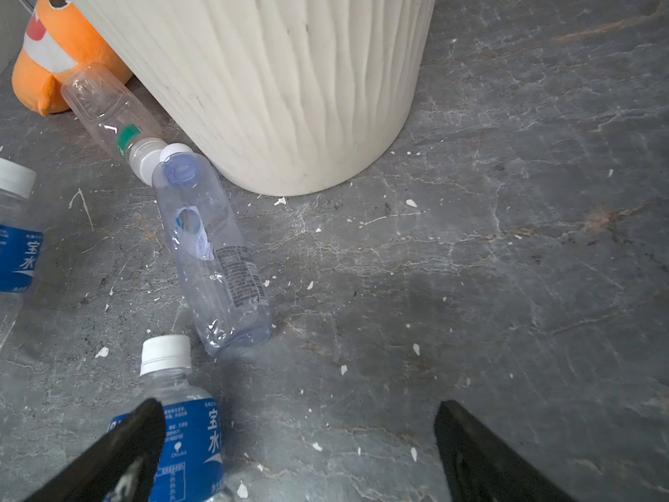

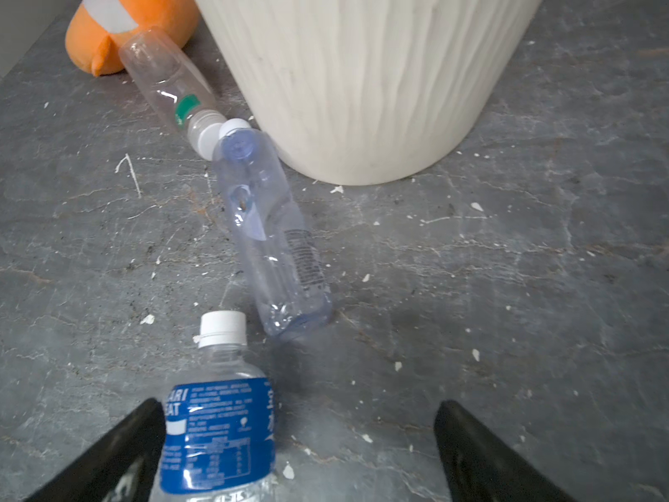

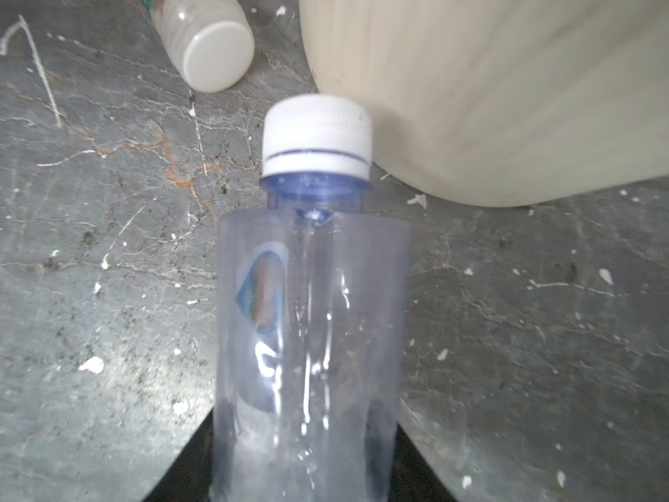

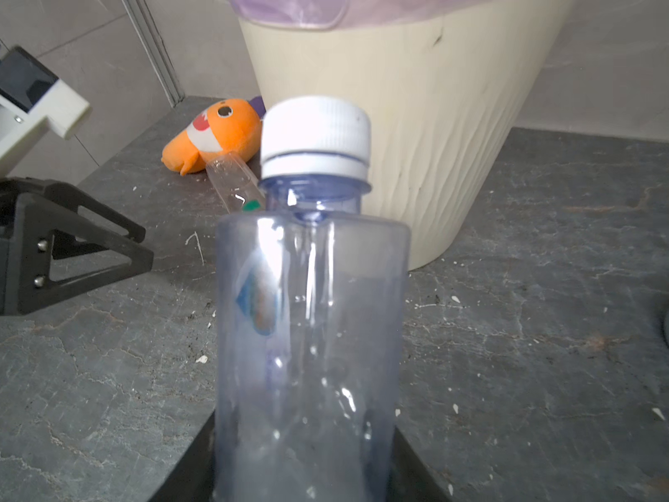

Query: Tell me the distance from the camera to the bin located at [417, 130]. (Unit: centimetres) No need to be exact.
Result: 20
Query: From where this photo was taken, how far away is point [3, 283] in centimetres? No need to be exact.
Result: 14
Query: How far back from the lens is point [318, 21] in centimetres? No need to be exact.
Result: 15
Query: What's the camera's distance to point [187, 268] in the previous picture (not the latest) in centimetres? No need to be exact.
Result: 15
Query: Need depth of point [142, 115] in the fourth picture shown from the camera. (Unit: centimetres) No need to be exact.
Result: 69
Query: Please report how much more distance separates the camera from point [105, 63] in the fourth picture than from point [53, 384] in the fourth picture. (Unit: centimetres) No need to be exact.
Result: 30
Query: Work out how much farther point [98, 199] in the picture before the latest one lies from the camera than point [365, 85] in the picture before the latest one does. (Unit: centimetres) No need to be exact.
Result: 3
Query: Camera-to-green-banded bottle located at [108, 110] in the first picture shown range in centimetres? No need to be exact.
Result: 25
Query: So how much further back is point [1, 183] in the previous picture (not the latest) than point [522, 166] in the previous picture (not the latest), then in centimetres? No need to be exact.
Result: 3
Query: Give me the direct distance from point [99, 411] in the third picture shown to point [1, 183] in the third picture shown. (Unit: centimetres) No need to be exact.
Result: 13
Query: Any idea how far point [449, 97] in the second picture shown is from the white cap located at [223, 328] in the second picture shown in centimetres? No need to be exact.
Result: 20
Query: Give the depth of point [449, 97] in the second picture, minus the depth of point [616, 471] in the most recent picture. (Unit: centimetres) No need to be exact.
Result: -6
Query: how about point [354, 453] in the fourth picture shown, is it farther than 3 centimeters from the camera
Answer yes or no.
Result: yes
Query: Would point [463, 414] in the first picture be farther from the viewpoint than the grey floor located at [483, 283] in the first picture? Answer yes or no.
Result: no
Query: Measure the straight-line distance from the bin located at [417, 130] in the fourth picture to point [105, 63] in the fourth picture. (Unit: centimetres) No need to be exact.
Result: 77
